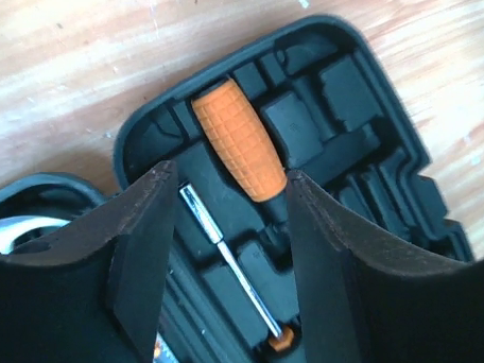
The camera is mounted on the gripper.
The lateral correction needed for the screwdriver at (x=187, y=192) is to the left.
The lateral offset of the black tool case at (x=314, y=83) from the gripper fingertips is 0.042 meters right.
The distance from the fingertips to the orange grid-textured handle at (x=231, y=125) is 0.054 meters.
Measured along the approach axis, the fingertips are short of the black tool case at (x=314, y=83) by 0.077 meters.
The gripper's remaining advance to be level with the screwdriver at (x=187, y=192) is 0.025 meters.
